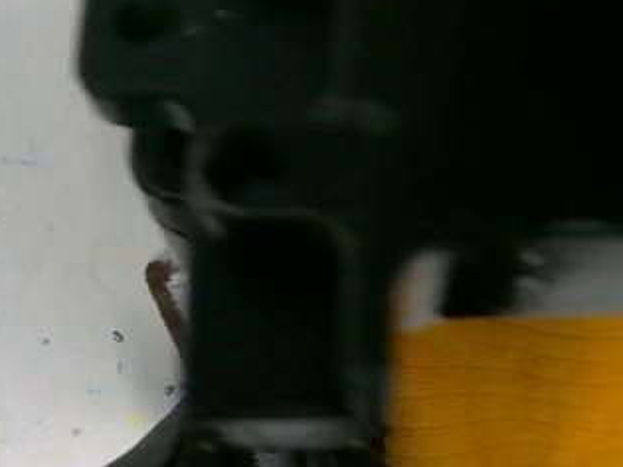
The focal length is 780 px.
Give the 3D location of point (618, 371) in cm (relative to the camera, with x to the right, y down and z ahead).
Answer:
(6.2, 2.8, 15.7)

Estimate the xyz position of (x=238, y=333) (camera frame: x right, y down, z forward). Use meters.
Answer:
(-0.004, 0.005, 0.038)

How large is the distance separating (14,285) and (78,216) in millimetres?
18

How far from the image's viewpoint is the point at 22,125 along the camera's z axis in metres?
0.133

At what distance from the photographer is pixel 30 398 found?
14.6cm

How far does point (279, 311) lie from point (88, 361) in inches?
4.62

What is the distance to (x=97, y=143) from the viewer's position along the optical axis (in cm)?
13.6

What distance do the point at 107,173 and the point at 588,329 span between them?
9.7cm

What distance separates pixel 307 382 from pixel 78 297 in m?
0.114

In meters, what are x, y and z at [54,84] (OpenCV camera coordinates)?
(-0.043, -0.025, 0.132)

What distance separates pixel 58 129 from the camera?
0.439 ft

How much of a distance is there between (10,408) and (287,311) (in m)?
0.125

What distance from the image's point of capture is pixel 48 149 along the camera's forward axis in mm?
134

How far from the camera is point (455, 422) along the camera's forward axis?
147mm

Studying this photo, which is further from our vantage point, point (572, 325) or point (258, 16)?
point (572, 325)

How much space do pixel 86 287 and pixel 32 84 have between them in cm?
3.7

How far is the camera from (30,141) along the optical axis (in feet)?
0.438

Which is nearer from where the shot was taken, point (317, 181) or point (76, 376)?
point (317, 181)

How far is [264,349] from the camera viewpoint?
0.038 m

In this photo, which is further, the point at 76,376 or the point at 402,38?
the point at 76,376

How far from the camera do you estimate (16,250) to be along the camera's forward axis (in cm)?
13.8
